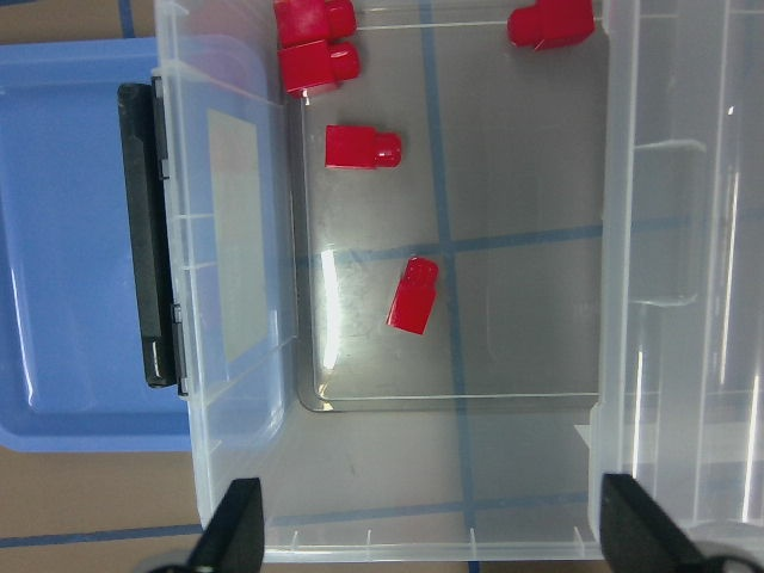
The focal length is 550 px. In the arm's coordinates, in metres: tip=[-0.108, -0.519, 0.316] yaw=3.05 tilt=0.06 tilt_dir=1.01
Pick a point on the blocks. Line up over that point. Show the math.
Blocks: pixel (414, 295)
Where the gripper would land: (410, 304)
Error right in the image ≈ 0.003 m
Error up in the image ≈ 0.007 m
Image right, in the arm's axes = (cos(yaw), sin(yaw)) = (cos(3.05), sin(3.05)) = (-0.996, 0.091)
Image up, in the arm's axes = (-sin(yaw), cos(yaw)) = (-0.091, -0.996)
Move = error right · image right + error up · image up = 0.003 · (-0.996, 0.091) + 0.007 · (-0.091, -0.996) = (-0.004, -0.007) m
Goal = tip + move = (-0.108, -0.519) + (-0.004, -0.007) = (-0.112, -0.526) m
Length of the move = √((-0.004)² + (-0.007)²) = 0.008 m
Lined up already (within 0.02 m)? 0.008 < 0.02, so yes
